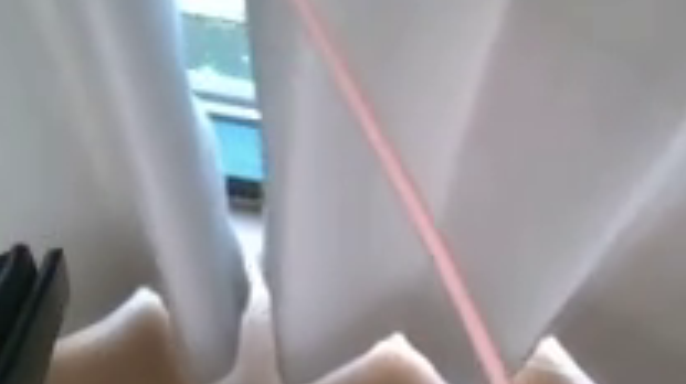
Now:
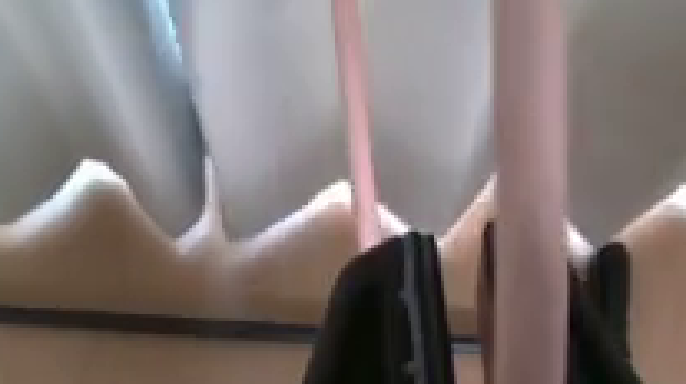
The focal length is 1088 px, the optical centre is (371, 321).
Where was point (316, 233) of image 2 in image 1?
[370, 381]
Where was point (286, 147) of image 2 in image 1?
[351, 308]
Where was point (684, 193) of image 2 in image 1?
out of view
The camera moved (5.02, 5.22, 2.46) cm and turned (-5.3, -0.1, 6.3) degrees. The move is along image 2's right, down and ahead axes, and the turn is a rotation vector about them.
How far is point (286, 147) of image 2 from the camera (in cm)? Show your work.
In image 1: (351, 308)
Lens distortion: small
With the camera's turn undone = (351, 308) rotated by (5.3, 0.1, -6.3) degrees = (346, 209)
Shift in y = 209 - 147 = 62 px
Pixels from centre = 209 - 321 = -112 px
Depth = (focal length × move down - pixels from centre × move ahead) / shift = (1088 × 5.22 - (-112) × 2.46) / 62 = (5679.36 - (-275.52)) / 62 = 5954.88 / 62 = 96.0 cm
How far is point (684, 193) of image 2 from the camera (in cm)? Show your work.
In image 1: out of view, so can't triangulate
Depth ≈ 123.1 cm
